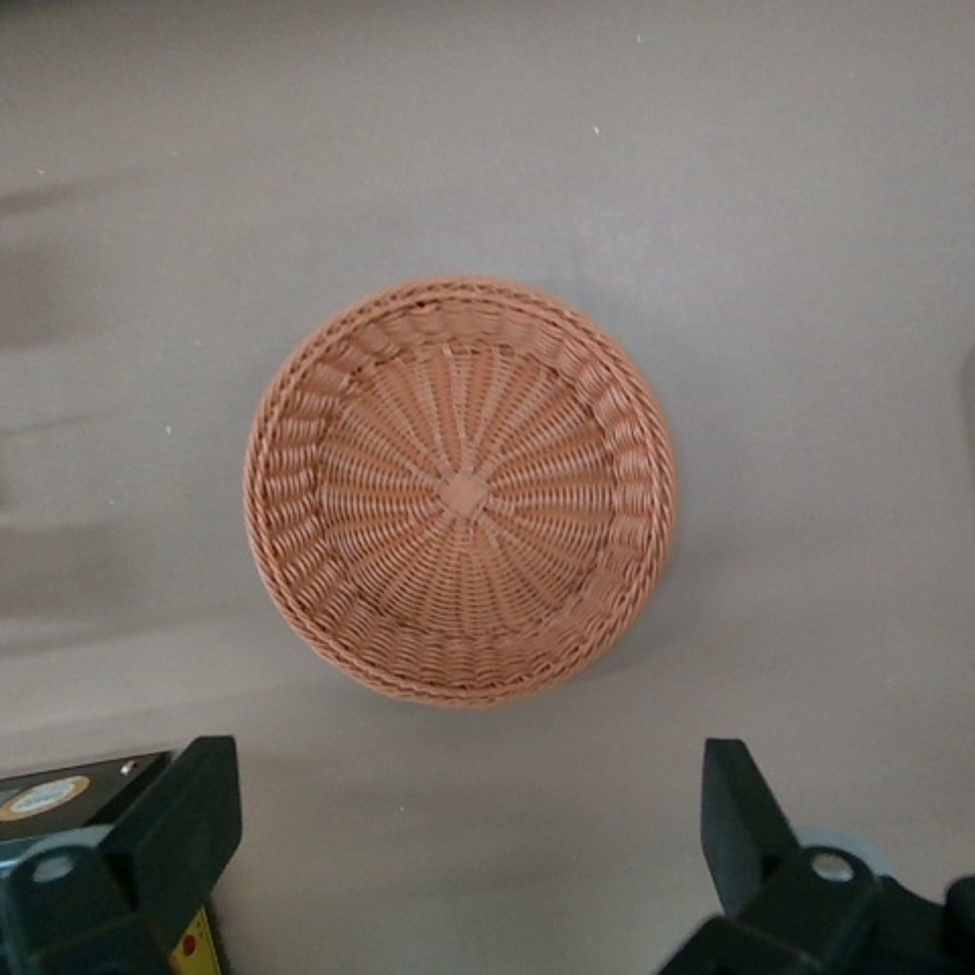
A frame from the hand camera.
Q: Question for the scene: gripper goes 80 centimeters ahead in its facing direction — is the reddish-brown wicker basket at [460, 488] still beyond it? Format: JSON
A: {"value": false}
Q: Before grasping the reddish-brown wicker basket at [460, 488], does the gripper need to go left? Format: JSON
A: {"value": true}
